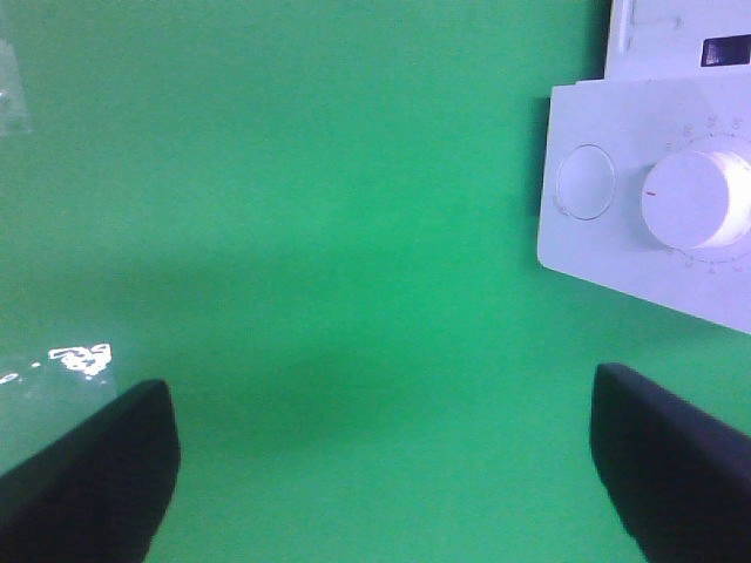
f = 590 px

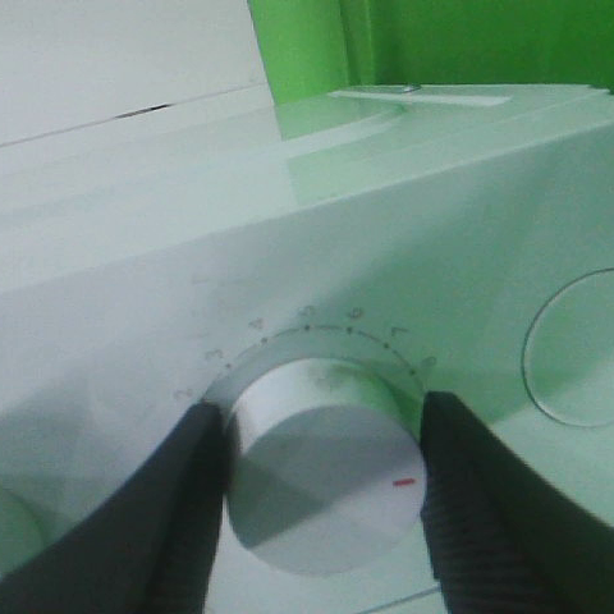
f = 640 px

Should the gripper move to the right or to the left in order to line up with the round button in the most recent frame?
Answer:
right
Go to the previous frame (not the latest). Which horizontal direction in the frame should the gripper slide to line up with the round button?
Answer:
right
